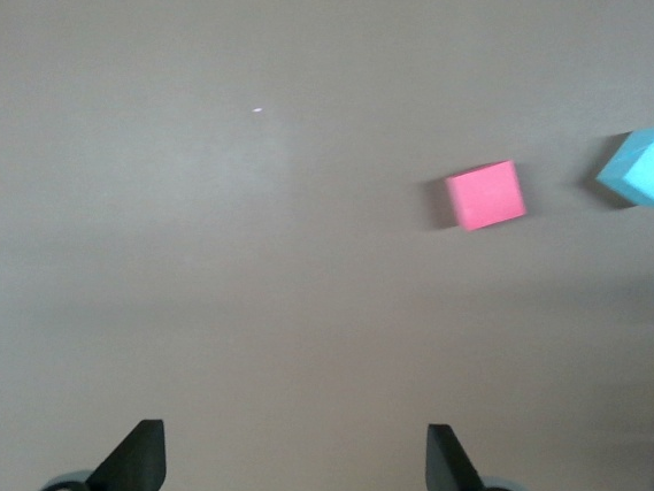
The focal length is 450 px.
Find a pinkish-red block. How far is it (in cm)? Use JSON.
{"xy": [485, 193], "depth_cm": 46.7}
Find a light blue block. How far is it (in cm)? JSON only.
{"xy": [646, 170], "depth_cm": 44.4}
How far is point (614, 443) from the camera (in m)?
0.565
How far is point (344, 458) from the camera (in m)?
0.618
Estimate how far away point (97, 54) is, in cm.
54.7
